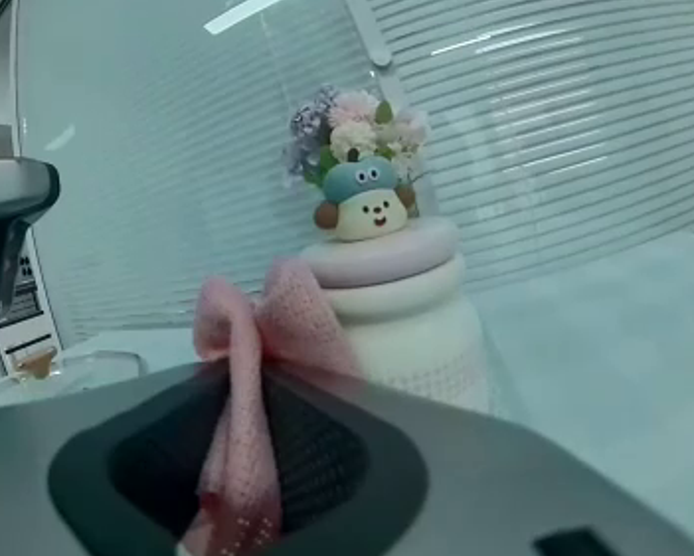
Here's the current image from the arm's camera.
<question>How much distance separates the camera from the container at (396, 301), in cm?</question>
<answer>Approximately 10.5 centimetres.</answer>
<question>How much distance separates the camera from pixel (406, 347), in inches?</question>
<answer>Approximately 4.3 inches.</answer>
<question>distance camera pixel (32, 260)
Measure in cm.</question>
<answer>Approximately 62.7 centimetres.</answer>
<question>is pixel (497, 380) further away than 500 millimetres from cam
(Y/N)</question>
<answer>N.</answer>
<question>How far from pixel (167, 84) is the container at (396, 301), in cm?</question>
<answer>Approximately 65.5 centimetres.</answer>
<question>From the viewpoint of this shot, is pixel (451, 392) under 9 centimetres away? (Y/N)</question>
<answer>N.</answer>
